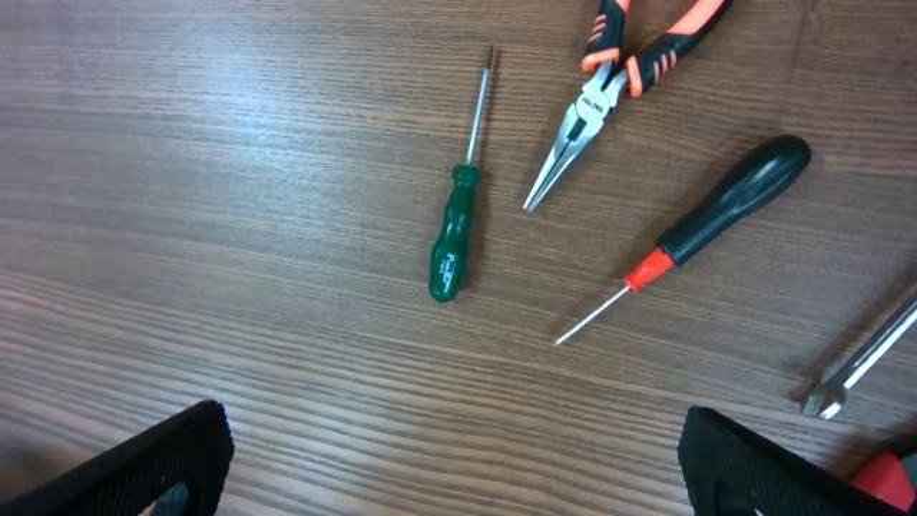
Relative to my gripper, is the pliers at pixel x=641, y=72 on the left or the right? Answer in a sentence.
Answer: Horizontally, the pliers at pixel x=641, y=72 is offset from the gripper to the right.
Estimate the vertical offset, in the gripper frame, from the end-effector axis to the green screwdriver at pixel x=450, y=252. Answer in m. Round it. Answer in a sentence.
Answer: The up/down offset of the green screwdriver at pixel x=450, y=252 from the tool axis, in the tool frame, is 0.03 meters down.
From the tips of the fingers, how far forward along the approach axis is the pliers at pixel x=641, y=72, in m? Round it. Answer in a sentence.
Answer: Only counting the approach direction, the pliers at pixel x=641, y=72 is forward of the fingertip plane by 0.17 meters.
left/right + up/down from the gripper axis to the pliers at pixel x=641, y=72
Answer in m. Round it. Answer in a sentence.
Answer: To center the pliers at pixel x=641, y=72 on the tool axis, the gripper moves 0.09 meters right and 0.06 meters up.
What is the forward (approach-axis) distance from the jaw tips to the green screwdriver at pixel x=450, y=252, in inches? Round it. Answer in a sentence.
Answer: The axial distance from the jaws to the green screwdriver at pixel x=450, y=252 is 6 inches.
